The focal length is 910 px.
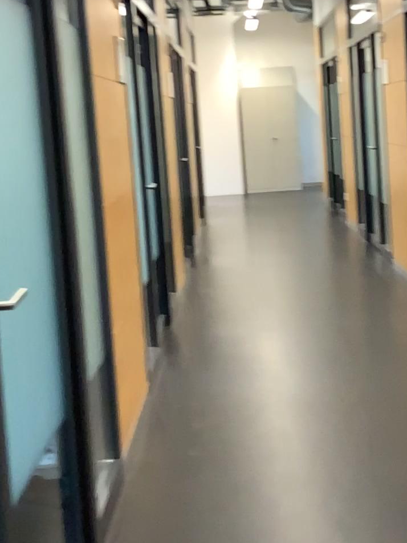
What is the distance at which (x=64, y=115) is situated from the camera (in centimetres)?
301

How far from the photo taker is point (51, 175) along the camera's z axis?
268cm

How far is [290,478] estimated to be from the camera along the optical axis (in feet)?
11.4

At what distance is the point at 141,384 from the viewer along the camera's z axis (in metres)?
4.34

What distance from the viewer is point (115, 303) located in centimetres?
378

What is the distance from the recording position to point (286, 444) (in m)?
3.82
